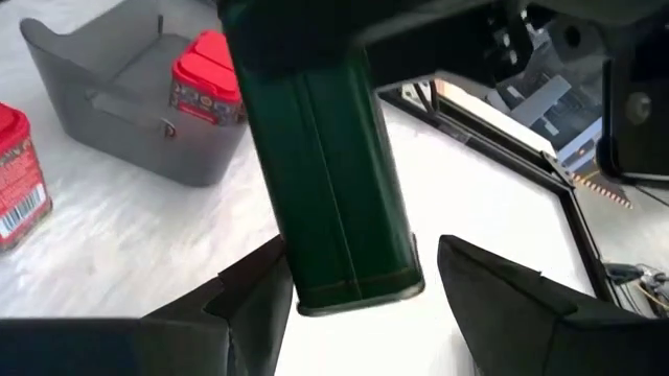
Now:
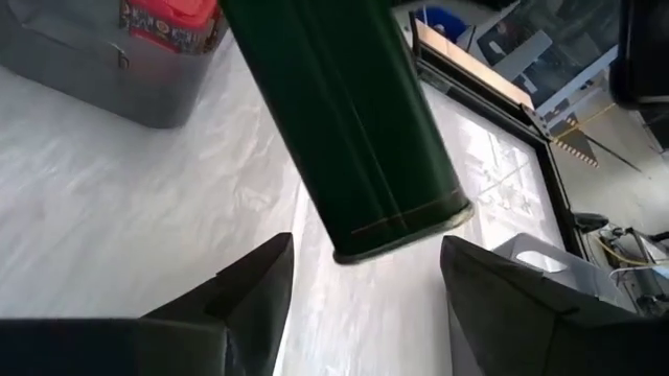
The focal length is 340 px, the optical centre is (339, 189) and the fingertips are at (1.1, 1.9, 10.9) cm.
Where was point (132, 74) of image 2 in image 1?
[177, 142]
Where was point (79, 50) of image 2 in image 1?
[134, 122]
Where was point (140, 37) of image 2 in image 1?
[186, 110]
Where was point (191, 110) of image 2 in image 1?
[225, 170]
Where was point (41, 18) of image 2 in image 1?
[102, 95]
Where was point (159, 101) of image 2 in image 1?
[197, 163]
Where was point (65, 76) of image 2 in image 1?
[120, 143]
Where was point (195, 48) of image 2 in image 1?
[232, 118]
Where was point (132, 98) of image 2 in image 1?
[175, 161]
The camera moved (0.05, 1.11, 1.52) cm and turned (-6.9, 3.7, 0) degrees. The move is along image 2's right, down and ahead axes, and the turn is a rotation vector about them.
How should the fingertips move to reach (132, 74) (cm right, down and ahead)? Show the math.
In image 1: (177, 142)
Lens distortion: small
With the camera's turn undone = (177, 142) rotated by (6.9, -3.7, 0) degrees = (145, 97)
Disparity in y = 97 - 74 = 23 px
Pixels from centre = 97 - 189 = -92 px
Depth = (focal length · move down - pixels from centre · move ahead) / disparity = (340 · 1.11 - (-92) · 1.52) / 23 = (377.4 - (-139.84)) / 23 = 517.24 / 23 = 22.5 cm
Right of the camera ≈ -13.9 cm
Down from the camera ≈ -7.7 cm
Offset = (right, down, depth) - fingertips = (-13.9, -7.7, 22.5) - (1.1, 1.9, 10.9) = (-15.0, -9.6, 11.6) cm
Between the fingers? no
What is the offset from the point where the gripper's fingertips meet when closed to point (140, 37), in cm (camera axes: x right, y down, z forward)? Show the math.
In image 1: (186, 110)
Lens distortion: small, but the shift is too small to rely on once the turn is undone
Estimated depth ≈ 20.2 cm
Right of the camera ≈ -12.0 cm
Down from the camera ≈ -9.2 cm
Offset = (right, down, depth) - fingertips = (-12.0, -9.2, 20.2) - (1.1, 1.9, 10.9) = (-13.1, -11.1, 9.3) cm
Between the fingers? no
